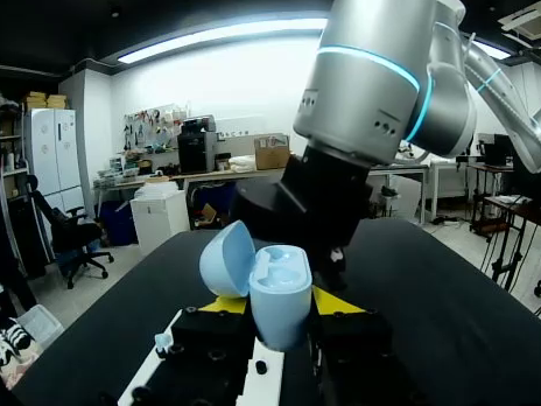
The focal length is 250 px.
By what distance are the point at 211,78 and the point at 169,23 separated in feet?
3.311

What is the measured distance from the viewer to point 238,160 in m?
2.618

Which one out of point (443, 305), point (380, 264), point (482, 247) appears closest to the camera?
point (443, 305)

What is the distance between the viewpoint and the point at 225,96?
296.4 cm

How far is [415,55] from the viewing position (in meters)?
0.141

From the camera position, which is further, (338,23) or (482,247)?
(482,247)

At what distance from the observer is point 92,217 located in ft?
9.315

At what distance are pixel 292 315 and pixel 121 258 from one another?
9.303ft

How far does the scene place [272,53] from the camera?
2.789 metres

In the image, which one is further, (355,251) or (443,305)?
(355,251)

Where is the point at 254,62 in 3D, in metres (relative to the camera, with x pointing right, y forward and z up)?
(-0.228, 2.838, 1.828)

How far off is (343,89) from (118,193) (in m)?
3.777

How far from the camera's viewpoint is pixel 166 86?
119.00 inches

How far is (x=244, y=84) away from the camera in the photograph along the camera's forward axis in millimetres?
2908

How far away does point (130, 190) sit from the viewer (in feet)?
10.216

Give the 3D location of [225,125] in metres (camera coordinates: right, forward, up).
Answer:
(-0.583, 3.016, 0.989)

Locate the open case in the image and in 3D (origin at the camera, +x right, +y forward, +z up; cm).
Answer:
[271,293], at (0.0, 8.9, -3.4)

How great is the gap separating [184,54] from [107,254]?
280.8 centimetres
